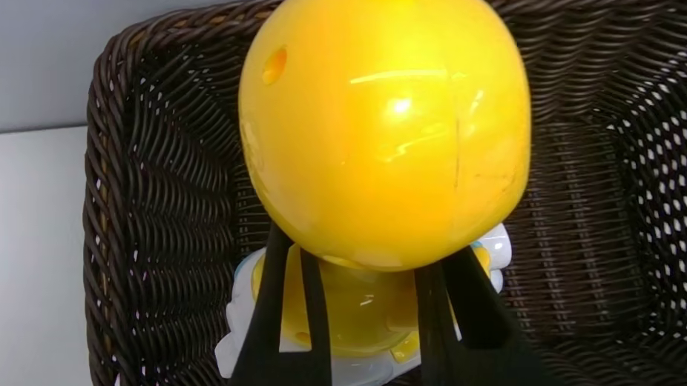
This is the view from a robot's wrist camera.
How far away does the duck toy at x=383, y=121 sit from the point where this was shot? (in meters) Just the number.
0.10
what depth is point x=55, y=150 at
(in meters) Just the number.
0.31
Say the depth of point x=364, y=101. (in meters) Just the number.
0.10
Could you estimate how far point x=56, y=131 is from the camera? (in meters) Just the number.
0.32
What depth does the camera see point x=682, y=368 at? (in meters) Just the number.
0.22
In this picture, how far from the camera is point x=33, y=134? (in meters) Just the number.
0.32
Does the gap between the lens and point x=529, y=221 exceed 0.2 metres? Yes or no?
yes
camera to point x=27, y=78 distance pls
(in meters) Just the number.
0.26
